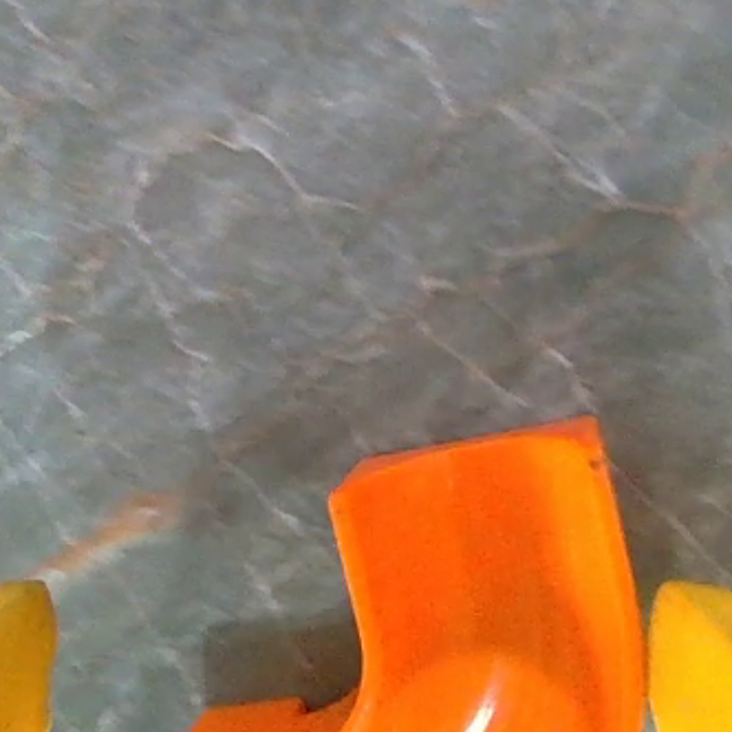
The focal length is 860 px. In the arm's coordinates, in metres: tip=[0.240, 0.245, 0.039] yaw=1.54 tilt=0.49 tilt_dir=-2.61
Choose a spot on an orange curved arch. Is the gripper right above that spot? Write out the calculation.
Orange curved arch: at (483, 664)
Spot straight below the gripper: (372, 598)
Error right in the image ≈ 0.013 m
Error up in the image ≈ -0.008 m
Image right, in the arm's axes = (cos(yaw), sin(yaw)) = (cos(1.54), sin(1.54)) = (0.031, 1.000)
Image up, in the arm's axes = (-sin(yaw), cos(yaw)) = (-1.000, 0.031)
Move = error right × image right + error up × image up = 0.013 × (0.031, 1.000) + (-0.008) × (-1.000, 0.031) = (0.008, 0.013) m
Goal = tip + move = (0.240, 0.245) + (0.008, 0.013) = (0.248, 0.258) m
Distance to move = √(0.008² + 0.013²) = 0.015 m
Lined up (within 0.02 m)? 0.015 < 0.02, so yes
